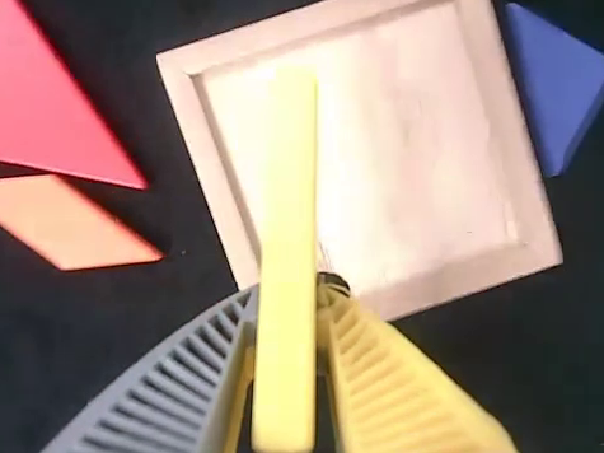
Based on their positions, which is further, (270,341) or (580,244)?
(580,244)

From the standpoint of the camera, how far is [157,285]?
21.8 centimetres

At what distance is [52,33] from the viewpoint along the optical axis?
20.4 centimetres

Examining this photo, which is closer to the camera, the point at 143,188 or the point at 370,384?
the point at 370,384

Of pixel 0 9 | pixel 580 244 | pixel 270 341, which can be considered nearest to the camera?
pixel 270 341

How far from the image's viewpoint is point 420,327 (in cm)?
22.7

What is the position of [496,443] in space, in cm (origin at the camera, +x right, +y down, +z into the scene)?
(2.8, 3.1, 8.5)

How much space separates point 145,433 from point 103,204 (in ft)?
0.465

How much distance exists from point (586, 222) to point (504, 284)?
1.55 inches

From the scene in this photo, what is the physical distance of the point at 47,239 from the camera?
0.206 meters

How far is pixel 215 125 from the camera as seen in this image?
206mm

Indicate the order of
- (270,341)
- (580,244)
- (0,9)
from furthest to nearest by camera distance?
(580,244), (0,9), (270,341)

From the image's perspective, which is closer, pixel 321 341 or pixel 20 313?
pixel 321 341

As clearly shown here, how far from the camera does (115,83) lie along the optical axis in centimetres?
20.6

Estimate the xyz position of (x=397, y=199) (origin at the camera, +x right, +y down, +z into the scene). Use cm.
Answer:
(3.6, -1.0, 21.6)

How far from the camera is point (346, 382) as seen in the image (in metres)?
0.100

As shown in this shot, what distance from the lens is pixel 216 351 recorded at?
106mm

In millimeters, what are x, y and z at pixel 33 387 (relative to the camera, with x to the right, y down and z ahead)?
(-101, 61, 221)

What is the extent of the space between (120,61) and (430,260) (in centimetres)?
13.5

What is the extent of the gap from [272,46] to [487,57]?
7.8cm

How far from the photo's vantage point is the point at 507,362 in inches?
9.07

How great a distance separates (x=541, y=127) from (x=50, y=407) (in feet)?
0.699

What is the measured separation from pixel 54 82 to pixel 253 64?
0.225ft
